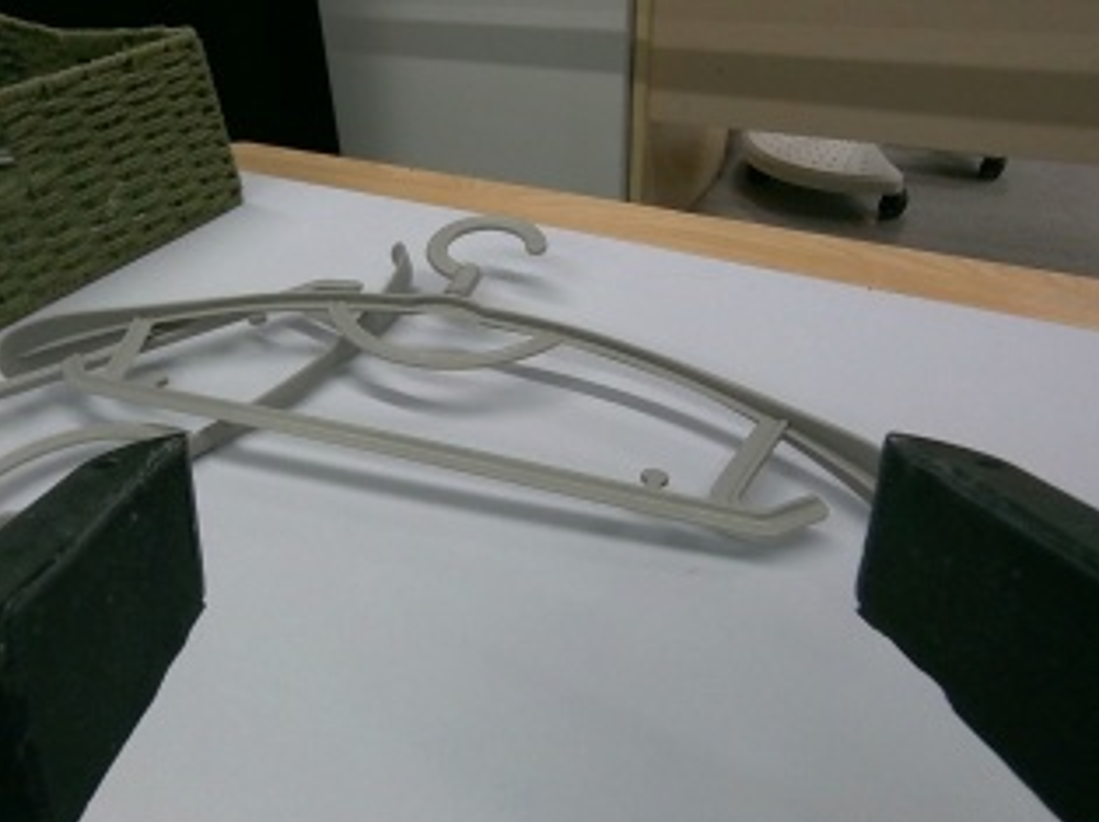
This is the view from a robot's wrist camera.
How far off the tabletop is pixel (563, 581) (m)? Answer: 0.000
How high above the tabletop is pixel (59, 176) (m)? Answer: 0.066
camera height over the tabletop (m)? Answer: 0.212
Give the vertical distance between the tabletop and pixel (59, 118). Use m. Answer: 0.096
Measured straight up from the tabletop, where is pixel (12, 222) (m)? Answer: 0.053
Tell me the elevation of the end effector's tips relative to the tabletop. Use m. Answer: 0.136
